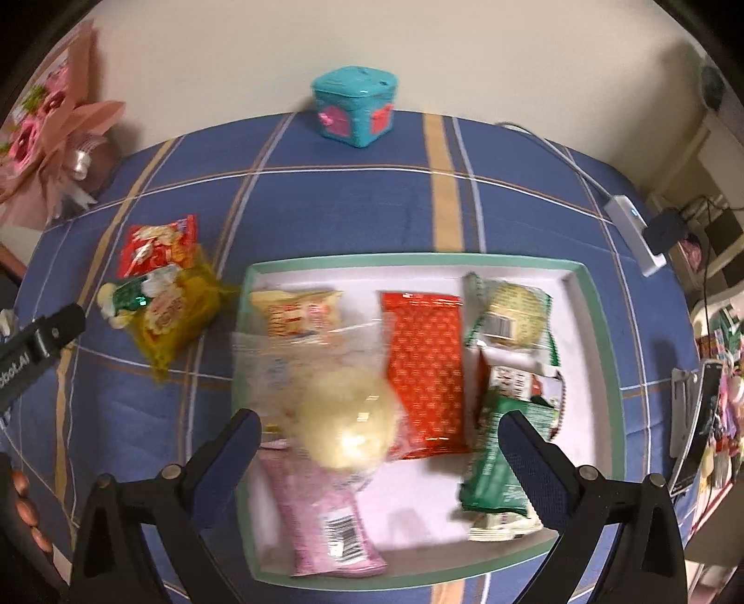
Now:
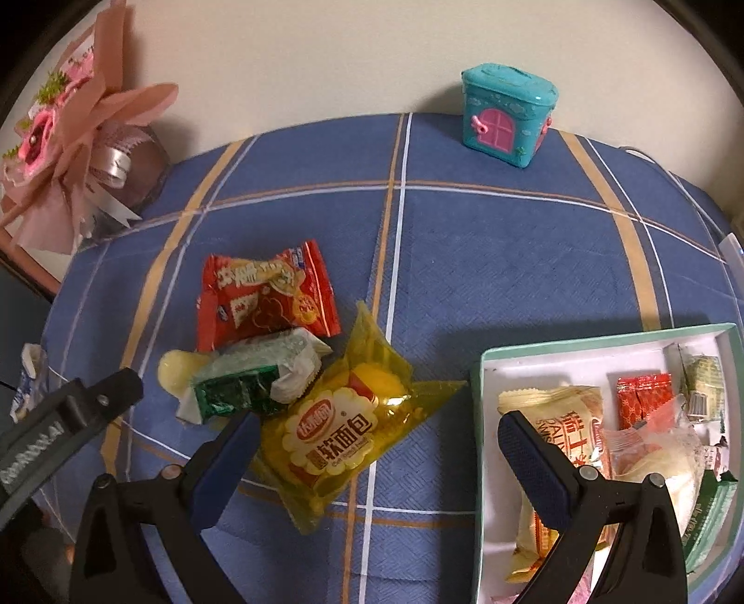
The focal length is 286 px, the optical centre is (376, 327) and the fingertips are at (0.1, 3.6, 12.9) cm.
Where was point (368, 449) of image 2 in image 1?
[182, 318]
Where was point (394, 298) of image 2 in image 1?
[230, 244]
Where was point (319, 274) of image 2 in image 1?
[193, 234]
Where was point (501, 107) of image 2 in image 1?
[335, 103]
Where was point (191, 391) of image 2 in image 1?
[110, 298]
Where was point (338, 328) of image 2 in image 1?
[196, 264]
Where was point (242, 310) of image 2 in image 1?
[141, 254]
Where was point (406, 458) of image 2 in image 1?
[218, 341]
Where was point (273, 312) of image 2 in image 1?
[162, 256]
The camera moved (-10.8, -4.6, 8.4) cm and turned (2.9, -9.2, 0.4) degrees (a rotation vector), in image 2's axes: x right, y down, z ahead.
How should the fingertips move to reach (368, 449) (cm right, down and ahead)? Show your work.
Match in image 1: (182, 318)
Lens distortion: too large to triangulate
Estimated depth: about 10.8 cm
Right of the camera: about -0.3 cm
Down from the camera: about 4.9 cm
Offset = (right, down, depth) - fingertips = (-0.3, 4.9, 10.8) - (0.1, 3.6, 12.9) = (-0.4, 1.3, -2.1) cm
Between the fingers? yes
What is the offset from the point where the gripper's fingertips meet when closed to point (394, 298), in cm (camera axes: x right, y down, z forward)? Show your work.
Match in image 1: (230, 244)
Lens distortion: too large to triangulate
Estimated depth: about 17.1 cm
Right of the camera = (x - centre x) * depth / focal length = (394 - 376) * 17.1 / 286 = 1.1 cm
Down from the camera = (y - centre y) * depth / focal length = (298 - 327) * 17.1 / 286 = -1.7 cm
Offset = (right, down, depth) - fingertips = (1.1, -1.7, 17.1) - (0.1, 3.6, 12.9) = (1.0, -5.3, 4.2) cm
Between the fingers? no
